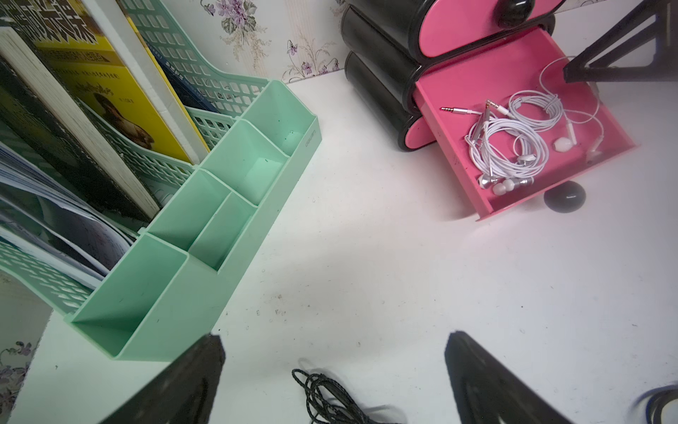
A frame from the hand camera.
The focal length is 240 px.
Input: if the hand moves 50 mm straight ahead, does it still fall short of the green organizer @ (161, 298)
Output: Yep.
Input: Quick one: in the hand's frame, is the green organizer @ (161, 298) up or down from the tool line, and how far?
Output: 2.3 in down.
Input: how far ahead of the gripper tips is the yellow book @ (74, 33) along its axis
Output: 8.7 in.
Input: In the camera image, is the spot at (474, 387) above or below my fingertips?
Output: Below.
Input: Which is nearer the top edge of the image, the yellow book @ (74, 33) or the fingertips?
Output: The yellow book @ (74, 33).
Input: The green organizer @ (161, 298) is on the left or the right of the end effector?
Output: Left.
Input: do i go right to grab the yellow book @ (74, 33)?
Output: Nope.
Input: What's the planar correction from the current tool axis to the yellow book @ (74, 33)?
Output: 10.1 in left / 5.0 in up.
